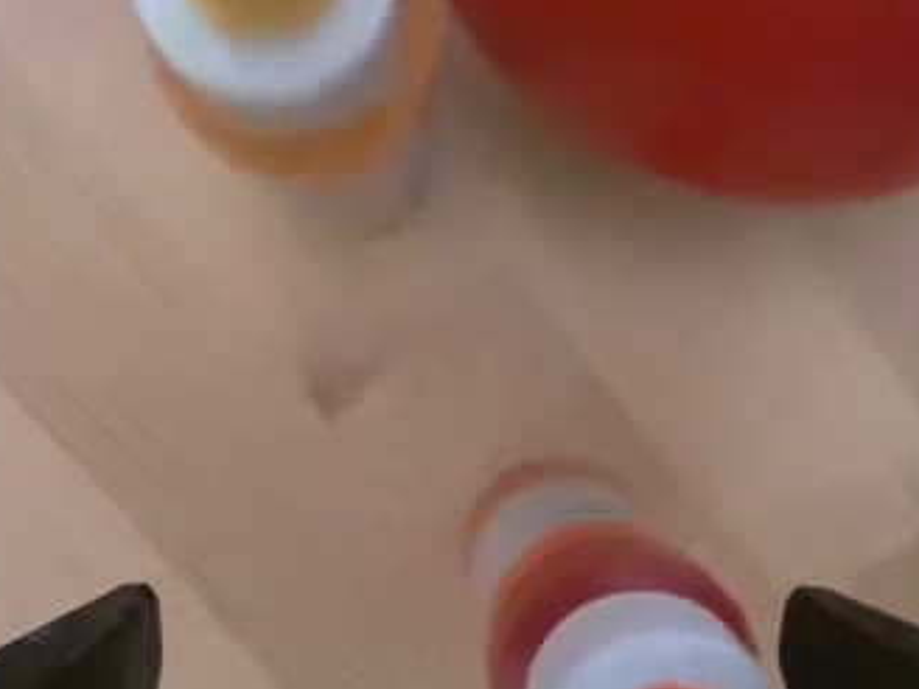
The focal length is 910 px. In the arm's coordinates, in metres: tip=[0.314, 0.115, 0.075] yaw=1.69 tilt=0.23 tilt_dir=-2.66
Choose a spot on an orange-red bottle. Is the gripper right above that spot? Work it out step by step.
Orange-red bottle: at (634, 684)
Going straight down, the gripper lands at: (489, 530)
Offset right in the picture ≈ 0.015 m
Offset up in the picture ≈ -0.001 m
Picture right, in the arm's axes = (cos(yaw), sin(yaw)) = (cos(1.69), sin(1.69)) = (-0.119, 0.993)
Picture up, in the arm's axes = (-sin(yaw), cos(yaw)) = (-0.993, -0.119)
Move = offset right × picture right + offset up × picture up = 0.015 × (-0.119, 0.993) + (-0.001) × (-0.993, -0.119) = (-0.001, 0.015) m
Target = tip + move = (0.314, 0.115) + (-0.001, 0.015) = (0.313, 0.130) m
Length of the move = √((-0.001)² + 0.015²) = 0.015 m
Lined up (within 0.02 m)? 0.015 < 0.02, so yes
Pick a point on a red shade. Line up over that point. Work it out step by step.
Red shade: at (802, 71)
Going straight down, the gripper lands at: (489, 530)
Offset right in the picture ≈ 0.038 m
Offset up in the picture ≈ 0.069 m
Picture right, in the arm's axes = (cos(yaw), sin(yaw)) = (cos(1.69), sin(1.69)) = (-0.119, 0.993)
Picture up, in the arm's axes = (-sin(yaw), cos(yaw)) = (-0.993, -0.119)
Move = offset right × picture right + offset up × picture up = 0.038 × (-0.119, 0.993) + 0.069 × (-0.993, -0.119) = (-0.073, 0.030) m
Target = tip + move = (0.314, 0.115) + (-0.073, 0.030) = (0.241, 0.145) m
Length of the move = √((-0.073)² + 0.030²) = 0.079 m
Lined up already (within 0.02 m)? 0.079 ≥ 0.02, so no
